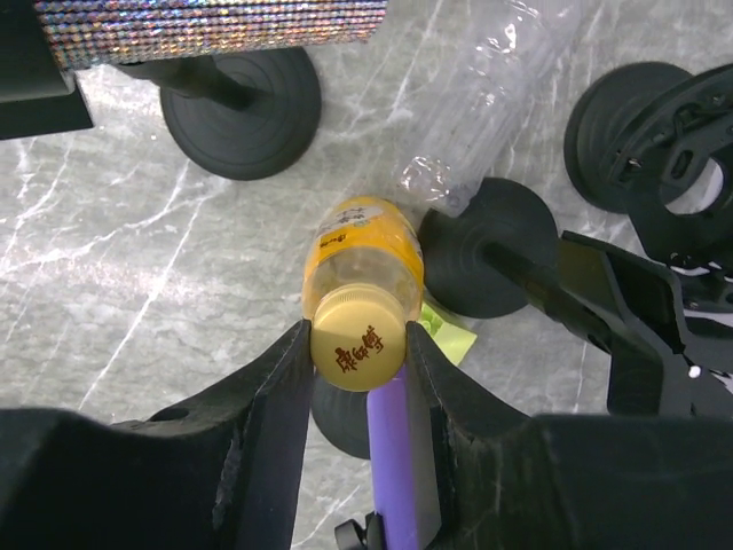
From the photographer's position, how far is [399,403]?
9.15 inches

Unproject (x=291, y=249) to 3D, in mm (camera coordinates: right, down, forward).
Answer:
(-64, -18, 345)

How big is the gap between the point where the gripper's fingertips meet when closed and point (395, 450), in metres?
0.087

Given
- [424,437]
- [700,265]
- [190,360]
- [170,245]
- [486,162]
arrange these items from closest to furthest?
[424,437], [700,265], [486,162], [170,245], [190,360]

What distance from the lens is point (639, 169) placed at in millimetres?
186

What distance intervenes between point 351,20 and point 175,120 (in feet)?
0.719

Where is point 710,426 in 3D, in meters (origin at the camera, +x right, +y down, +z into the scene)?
(0.025, 0.011, 0.033)

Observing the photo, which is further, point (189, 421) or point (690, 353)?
point (690, 353)

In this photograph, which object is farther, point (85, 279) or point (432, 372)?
point (85, 279)

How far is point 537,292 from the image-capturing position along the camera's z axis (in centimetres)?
23.5

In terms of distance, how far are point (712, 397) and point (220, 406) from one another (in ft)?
0.487

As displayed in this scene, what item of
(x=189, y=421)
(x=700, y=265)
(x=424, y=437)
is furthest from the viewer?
(x=700, y=265)

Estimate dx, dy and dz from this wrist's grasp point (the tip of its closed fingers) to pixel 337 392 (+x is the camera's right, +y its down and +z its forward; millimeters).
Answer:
(-25, 77, 211)

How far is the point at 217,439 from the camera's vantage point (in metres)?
0.061

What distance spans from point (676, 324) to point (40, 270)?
40.1cm

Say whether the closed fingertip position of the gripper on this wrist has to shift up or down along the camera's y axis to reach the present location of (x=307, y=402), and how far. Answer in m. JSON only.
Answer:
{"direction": "down", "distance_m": 0.021}

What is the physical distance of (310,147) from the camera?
0.328 meters

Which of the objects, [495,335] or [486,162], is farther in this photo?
[495,335]

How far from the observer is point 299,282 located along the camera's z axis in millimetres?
352

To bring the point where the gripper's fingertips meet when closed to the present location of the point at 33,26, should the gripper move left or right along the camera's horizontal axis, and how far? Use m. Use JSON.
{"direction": "left", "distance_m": 0.066}

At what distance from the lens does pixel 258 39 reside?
0.398 ft

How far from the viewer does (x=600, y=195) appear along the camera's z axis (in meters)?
0.336

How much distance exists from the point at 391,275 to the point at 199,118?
0.707 feet

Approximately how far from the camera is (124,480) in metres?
0.046

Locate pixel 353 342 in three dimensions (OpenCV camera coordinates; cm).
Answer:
(-0.6, 2.1, 13.4)

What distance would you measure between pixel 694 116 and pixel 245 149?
25.6 centimetres
